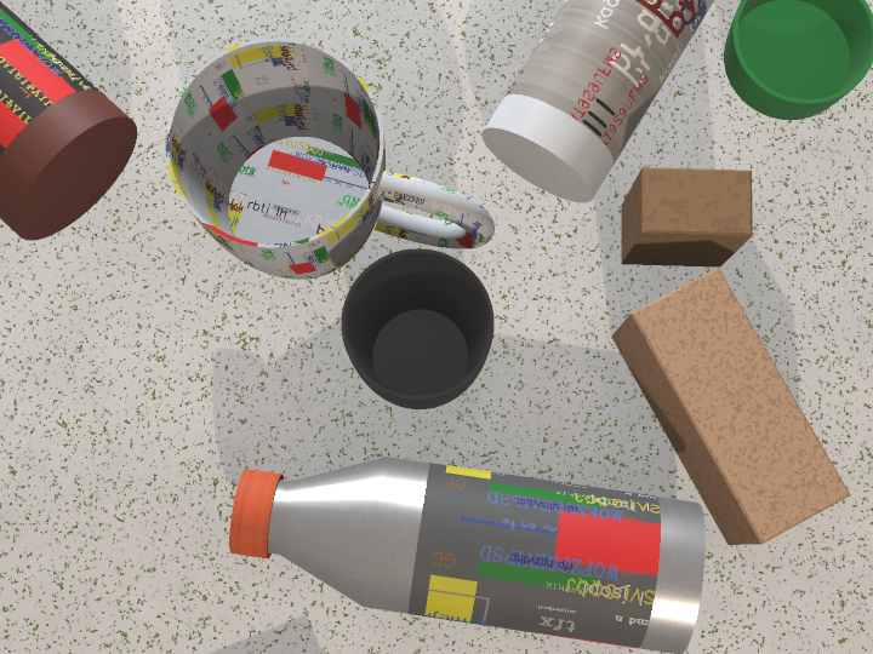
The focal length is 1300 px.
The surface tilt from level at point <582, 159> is 37°.
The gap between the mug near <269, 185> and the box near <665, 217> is 51 mm.
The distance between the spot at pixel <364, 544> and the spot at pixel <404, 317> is 98 mm.
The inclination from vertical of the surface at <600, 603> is 61°.
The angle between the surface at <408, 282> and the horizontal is 86°.
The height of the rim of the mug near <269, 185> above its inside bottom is 81 mm.
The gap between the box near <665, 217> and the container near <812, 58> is 40 mm.
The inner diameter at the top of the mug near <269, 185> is 68 mm.
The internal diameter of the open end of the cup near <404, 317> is 47 mm.
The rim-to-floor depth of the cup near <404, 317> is 74 mm.
